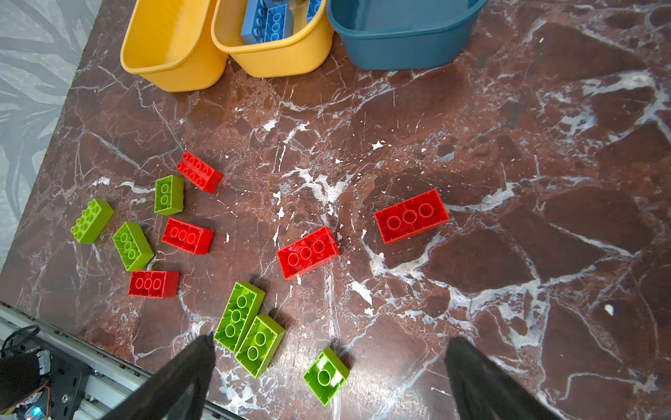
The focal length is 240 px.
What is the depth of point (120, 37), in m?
0.510
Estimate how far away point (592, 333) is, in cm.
19.3
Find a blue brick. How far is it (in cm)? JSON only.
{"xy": [280, 18], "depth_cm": 33.4}
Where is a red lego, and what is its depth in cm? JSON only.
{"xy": [420, 213], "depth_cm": 23.1}
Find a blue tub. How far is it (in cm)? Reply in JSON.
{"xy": [395, 34], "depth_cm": 23.1}
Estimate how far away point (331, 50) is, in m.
0.332
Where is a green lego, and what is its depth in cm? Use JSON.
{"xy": [96, 215], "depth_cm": 38.5}
